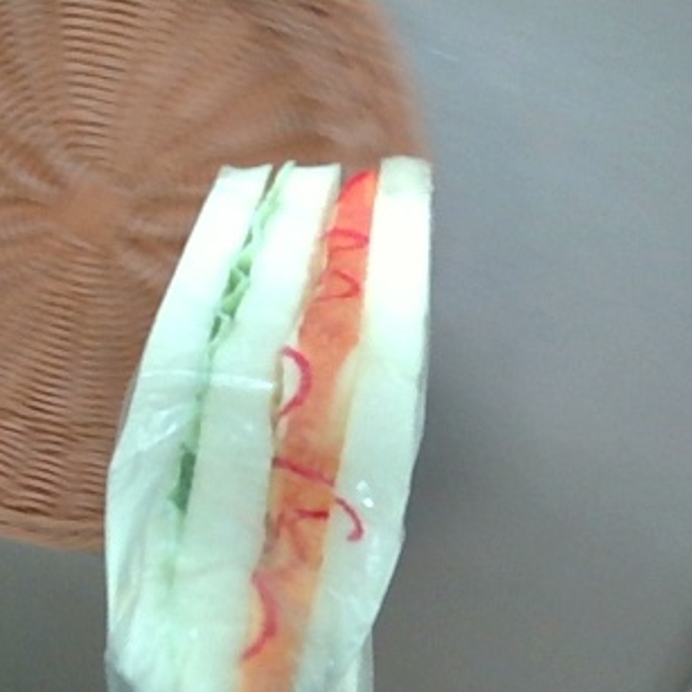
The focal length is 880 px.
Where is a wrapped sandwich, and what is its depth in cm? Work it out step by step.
Position in the image: (269, 490)
Opposite edges: (106, 508), (397, 558)
Apparent size = sqrt((397 - 106)^2 + (558 - 508)^2) = 295 px
True size ≈ 4.4 cm
Distance from the camera = focal length * true size / apparent size = 880 * 4.4 / 295 = 13.1 cm
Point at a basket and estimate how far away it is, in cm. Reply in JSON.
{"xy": [7, 219], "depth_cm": 40.8}
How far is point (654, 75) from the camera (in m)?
0.380
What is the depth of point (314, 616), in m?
0.123
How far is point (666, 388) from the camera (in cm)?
40.6
